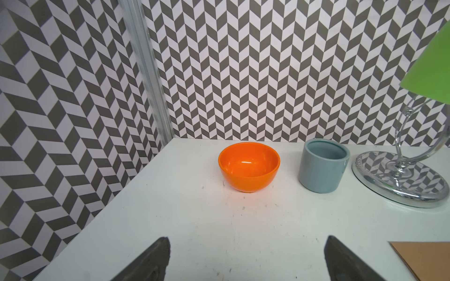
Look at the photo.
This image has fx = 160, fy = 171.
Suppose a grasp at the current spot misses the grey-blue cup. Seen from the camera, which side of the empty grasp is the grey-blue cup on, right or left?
right
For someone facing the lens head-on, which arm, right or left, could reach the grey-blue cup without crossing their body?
left
